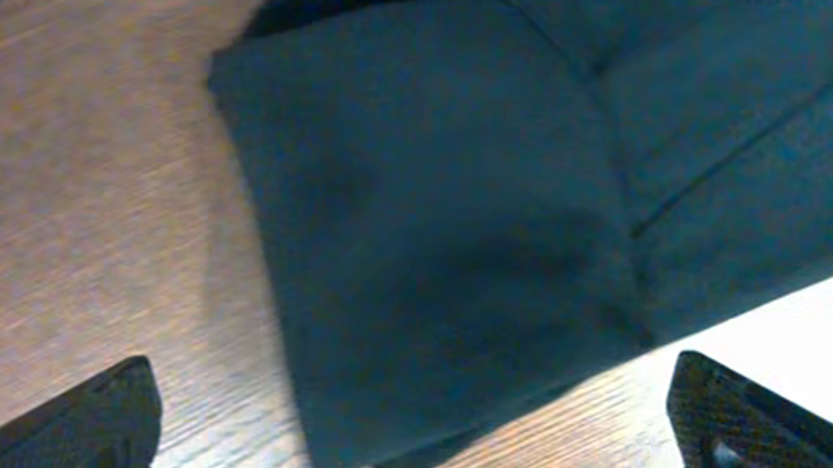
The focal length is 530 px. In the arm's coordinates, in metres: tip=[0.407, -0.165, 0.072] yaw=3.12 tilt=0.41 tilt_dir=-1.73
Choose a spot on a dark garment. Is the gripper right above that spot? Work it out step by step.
Dark garment: pixel (576, 148)
Going straight down, the gripper lands at: (402, 300)
Offset right in the picture ~ 0.056 m
Offset up in the picture ~ 0.045 m
Picture right, in the arm's axes = (cos(yaw), sin(yaw)) = (cos(3.12), sin(3.12)) = (-1.000, 0.022)
Picture up, in the arm's axes = (-sin(yaw), cos(yaw)) = (-0.022, -1.000)
Move = offset right * picture right + offset up * picture up = 0.056 * (-1.000, 0.022) + 0.045 * (-0.022, -1.000) = (-0.057, -0.044) m
New position = tip + move = (0.407, -0.165) + (-0.057, -0.044) = (0.350, -0.209) m
Length of the move = sqrt((-0.057)**2 + (-0.044)**2) = 0.072 m
Lined up (within 0.02 m)? 0.072 >= 0.02, so no
